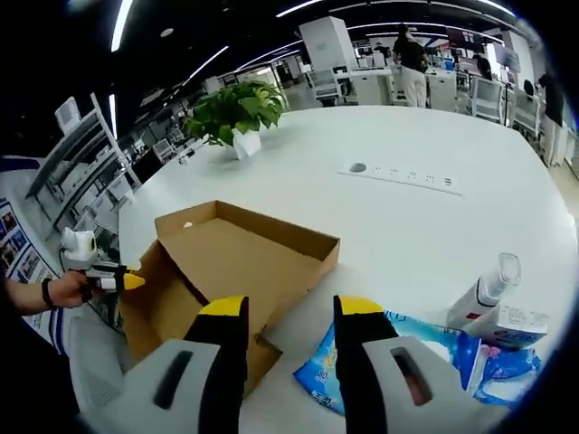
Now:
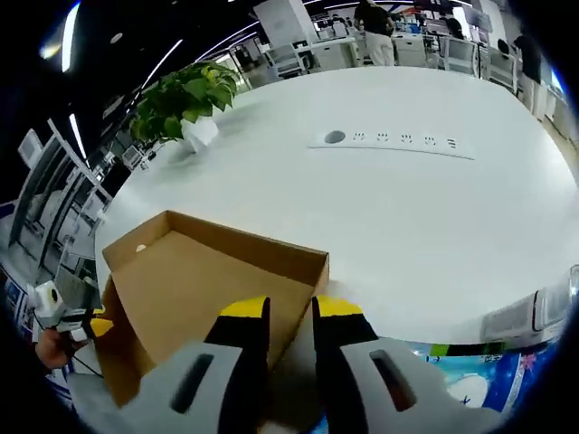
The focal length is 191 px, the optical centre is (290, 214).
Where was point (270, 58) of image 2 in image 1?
[310, 80]
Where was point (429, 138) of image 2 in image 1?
[430, 177]
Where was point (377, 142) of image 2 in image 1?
[390, 176]
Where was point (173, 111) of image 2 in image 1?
[227, 120]
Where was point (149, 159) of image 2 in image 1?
[188, 156]
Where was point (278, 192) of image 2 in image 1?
[309, 202]
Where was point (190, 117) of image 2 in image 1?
[241, 128]
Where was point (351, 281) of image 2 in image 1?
[354, 267]
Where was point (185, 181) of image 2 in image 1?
[228, 182]
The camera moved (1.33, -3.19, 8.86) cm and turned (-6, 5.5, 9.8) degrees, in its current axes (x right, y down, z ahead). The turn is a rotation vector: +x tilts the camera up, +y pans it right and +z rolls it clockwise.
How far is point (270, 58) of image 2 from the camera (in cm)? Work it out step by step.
In image 1: (310, 80)
Lens distortion: too large to triangulate
Estimated depth ≈ 223.4 cm
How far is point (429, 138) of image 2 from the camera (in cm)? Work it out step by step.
In image 1: (430, 177)
Lens distortion: too large to triangulate
Estimated depth ≈ 23.6 cm
